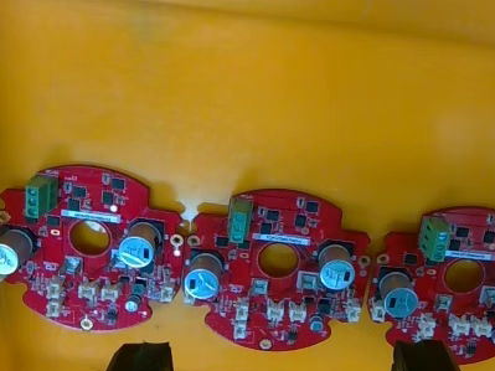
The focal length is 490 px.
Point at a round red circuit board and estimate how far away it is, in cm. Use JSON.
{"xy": [58, 281], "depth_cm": 24.0}
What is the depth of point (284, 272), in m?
0.25
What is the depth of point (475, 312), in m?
0.25
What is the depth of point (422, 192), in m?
0.23
